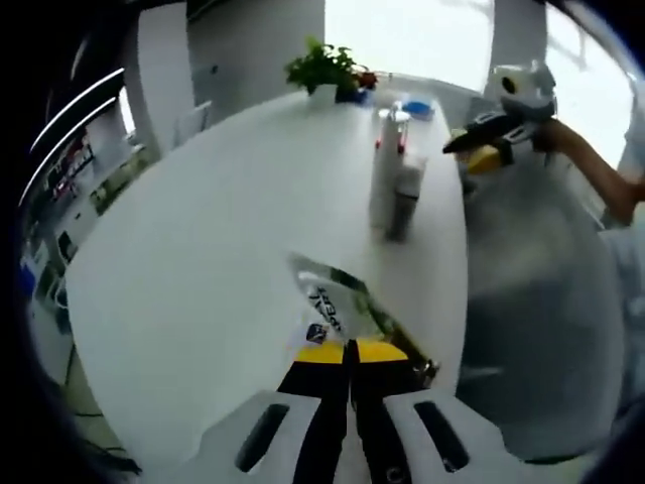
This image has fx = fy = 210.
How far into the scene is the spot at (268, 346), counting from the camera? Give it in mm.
208 millimeters.
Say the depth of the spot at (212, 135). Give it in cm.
71.7 centimeters.
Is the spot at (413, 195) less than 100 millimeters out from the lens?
No.
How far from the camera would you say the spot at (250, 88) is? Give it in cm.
192.8 centimeters.
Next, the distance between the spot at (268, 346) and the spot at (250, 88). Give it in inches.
115.5 inches.
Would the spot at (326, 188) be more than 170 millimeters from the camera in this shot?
Yes.
